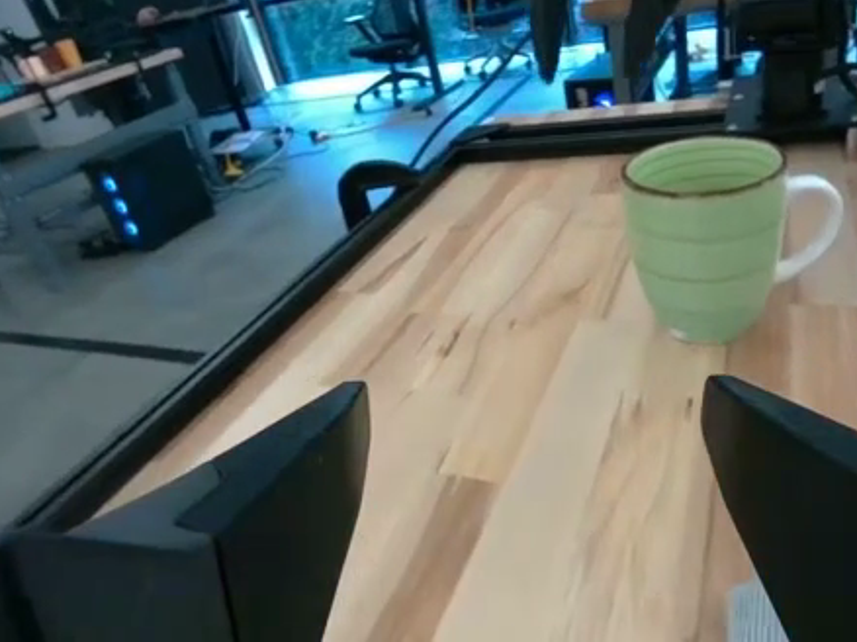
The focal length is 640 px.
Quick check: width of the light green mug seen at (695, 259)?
10.4 cm
